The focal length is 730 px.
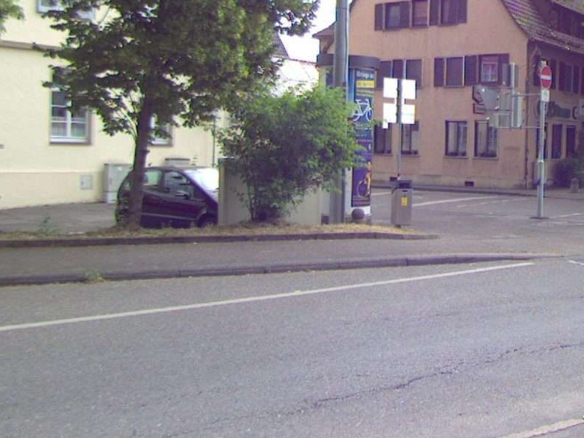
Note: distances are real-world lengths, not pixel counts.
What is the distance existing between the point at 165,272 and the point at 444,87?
2676cm

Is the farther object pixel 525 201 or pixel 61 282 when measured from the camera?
pixel 525 201

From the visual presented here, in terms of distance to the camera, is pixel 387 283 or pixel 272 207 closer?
pixel 387 283

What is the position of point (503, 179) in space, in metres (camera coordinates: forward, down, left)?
(31.53, -1.65, -9.46)

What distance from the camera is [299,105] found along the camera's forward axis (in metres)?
12.2

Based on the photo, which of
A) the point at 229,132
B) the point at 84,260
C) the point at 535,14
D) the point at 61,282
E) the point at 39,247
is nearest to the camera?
the point at 61,282

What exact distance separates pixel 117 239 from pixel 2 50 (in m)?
14.1

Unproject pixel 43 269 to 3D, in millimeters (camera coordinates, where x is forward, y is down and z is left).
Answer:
(8763, 499, 2620)

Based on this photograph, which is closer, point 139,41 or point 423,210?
point 139,41

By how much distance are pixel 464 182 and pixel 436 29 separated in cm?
751

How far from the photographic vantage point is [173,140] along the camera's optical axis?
85.9ft

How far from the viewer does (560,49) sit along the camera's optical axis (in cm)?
3326

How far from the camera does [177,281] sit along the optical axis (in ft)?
28.2

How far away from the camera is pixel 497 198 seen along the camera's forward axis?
2392 centimetres

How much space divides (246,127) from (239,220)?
1493 mm

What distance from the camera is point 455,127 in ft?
118

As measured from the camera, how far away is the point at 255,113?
1231 centimetres

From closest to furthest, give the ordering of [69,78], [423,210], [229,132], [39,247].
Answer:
[39,247] < [69,78] < [229,132] < [423,210]

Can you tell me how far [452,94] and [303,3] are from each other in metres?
22.9

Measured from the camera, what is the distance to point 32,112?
23.4 meters

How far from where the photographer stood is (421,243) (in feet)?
35.4

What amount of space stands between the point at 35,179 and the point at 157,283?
16.4m

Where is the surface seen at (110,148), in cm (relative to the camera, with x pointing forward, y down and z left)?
(2487, -223, 561)
